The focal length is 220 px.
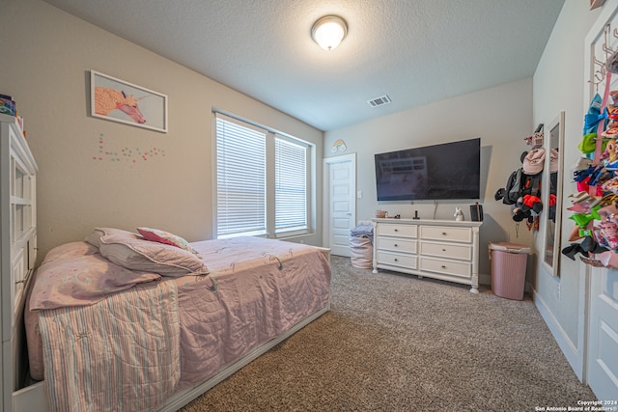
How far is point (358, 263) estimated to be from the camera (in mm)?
3641

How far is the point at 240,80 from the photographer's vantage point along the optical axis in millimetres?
2701

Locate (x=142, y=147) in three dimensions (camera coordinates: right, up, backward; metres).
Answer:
(-1.64, 0.58, -2.13)

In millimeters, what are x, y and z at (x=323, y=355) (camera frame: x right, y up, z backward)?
(98, -1050, -1513)

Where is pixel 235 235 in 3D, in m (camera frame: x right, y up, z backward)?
(-1.06, -0.43, -3.09)

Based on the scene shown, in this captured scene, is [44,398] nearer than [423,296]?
Yes

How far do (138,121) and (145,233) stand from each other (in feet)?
4.21

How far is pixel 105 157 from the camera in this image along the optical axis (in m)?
1.92

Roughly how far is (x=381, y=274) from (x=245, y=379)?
8.09ft

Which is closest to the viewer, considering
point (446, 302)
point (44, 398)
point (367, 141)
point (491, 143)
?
point (44, 398)

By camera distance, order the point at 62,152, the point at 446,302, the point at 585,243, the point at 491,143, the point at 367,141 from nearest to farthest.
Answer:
the point at 585,243
the point at 62,152
the point at 446,302
the point at 491,143
the point at 367,141

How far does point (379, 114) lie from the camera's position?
372 cm

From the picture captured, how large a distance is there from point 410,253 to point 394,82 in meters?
2.30

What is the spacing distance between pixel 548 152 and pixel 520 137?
92 cm

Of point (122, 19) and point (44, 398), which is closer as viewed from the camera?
point (44, 398)

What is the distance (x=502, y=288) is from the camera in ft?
7.96

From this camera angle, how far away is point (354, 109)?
3.51 m

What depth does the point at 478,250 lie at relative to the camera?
2.69m

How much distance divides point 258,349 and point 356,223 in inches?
118

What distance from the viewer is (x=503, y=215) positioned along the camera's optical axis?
111 inches

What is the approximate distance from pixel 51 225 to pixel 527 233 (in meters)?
4.80

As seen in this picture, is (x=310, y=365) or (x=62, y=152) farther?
(x=62, y=152)

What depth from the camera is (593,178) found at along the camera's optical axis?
104cm
